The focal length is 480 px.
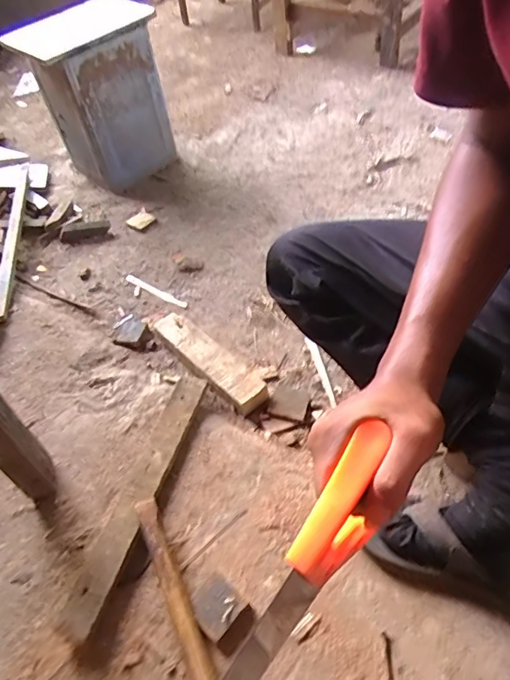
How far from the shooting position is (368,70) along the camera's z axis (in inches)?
65.80

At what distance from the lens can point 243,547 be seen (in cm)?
61.2

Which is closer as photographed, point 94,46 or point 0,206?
point 94,46

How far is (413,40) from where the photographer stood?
1789 millimetres

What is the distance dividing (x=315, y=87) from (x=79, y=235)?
1.023 m

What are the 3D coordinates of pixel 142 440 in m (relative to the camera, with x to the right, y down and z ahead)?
(-0.169, 0.150, 0.724)

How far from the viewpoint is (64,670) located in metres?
0.544

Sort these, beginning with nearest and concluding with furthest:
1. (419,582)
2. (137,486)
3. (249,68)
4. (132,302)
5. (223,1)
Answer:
(419,582) → (137,486) → (132,302) → (249,68) → (223,1)

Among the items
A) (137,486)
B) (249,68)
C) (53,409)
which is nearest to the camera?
(137,486)

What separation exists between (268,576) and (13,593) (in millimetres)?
322

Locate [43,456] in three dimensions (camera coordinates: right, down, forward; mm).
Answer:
(-299, 165, 683)

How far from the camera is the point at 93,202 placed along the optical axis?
130.9 cm

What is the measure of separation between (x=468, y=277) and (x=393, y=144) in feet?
3.644

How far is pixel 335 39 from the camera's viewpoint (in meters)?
1.874

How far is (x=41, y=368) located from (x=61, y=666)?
474 millimetres

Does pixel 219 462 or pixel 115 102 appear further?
pixel 115 102

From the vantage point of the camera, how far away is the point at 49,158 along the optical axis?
1.472m

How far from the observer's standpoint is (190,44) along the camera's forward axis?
2.184 metres

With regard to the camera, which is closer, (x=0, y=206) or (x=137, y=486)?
(x=137, y=486)

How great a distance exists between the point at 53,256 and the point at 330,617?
38.33 inches

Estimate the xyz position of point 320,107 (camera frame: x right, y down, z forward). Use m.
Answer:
(0.209, -0.747, 1.556)

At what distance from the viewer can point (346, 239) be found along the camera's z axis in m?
0.597

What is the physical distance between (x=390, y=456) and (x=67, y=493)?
55.3 centimetres
